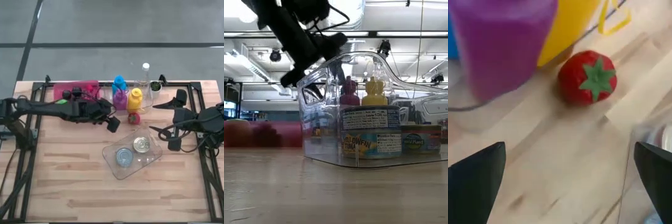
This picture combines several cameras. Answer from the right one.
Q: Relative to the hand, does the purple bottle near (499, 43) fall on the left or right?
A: left
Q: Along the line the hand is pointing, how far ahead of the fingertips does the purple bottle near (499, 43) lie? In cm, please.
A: 3.9 cm
